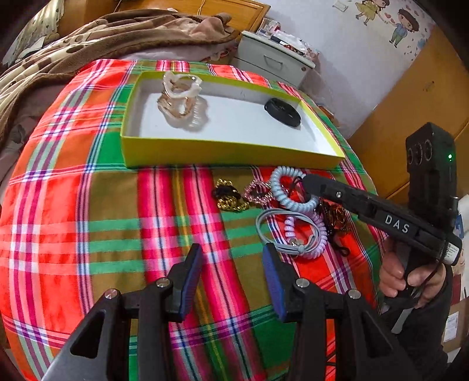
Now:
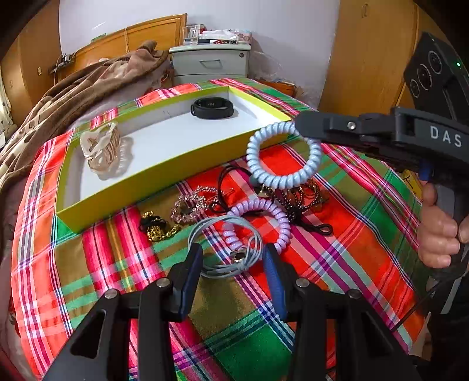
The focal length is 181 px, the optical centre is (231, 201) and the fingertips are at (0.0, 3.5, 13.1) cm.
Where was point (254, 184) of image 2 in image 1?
[309, 196]
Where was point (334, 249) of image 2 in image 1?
[344, 268]
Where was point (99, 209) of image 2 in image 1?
[168, 155]
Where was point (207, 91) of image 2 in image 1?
[279, 93]
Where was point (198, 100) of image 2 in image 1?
[274, 98]
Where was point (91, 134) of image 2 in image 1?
[172, 77]
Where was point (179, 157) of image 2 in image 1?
[260, 146]
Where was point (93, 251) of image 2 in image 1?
[150, 194]
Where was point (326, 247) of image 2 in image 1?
[341, 265]
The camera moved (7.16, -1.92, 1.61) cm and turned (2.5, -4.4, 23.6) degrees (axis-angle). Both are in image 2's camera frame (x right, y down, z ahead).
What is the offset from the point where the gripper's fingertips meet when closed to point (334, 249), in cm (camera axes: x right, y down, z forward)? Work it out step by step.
In image 1: (344, 268)
Lens distortion: too large to triangulate
Depth by eye: about 13.6 cm
Right of the camera: about 8.9 cm
Down from the camera: about 4.2 cm
From the fingertips = (right, down, depth) - fingertips = (8.9, 4.2, 13.6) - (0.0, 3.5, 13.1) = (8.9, 0.7, 0.5) cm
Between the fingers? no
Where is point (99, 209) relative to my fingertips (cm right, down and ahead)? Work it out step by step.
In image 1: (168, 155)
Lens distortion: too large to triangulate
Depth by eye: about 13.2 cm
Right of the camera: about -12.0 cm
Down from the camera: about 0.7 cm
From the fingertips = (right, down, depth) - fingertips = (-12.0, 0.7, 13.2) - (0.0, 3.5, 13.1) = (-12.0, -2.8, 0.1) cm
Between the fingers? no
